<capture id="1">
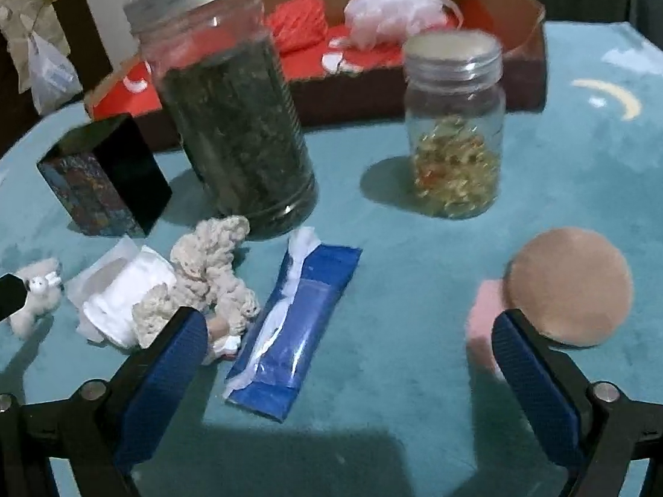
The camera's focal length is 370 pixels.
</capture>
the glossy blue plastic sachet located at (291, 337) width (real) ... 0.9 in.
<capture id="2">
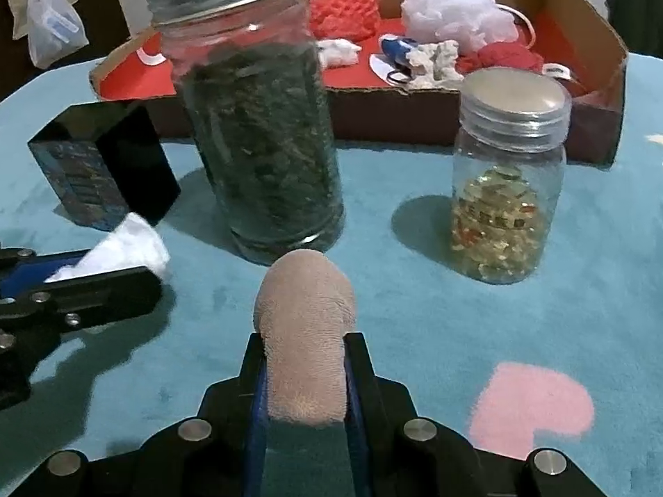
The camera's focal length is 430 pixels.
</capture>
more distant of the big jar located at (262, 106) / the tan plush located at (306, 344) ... The big jar.
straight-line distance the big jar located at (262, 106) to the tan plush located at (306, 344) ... 3.3 in.
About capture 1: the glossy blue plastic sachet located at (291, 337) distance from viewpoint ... 4.9 in.
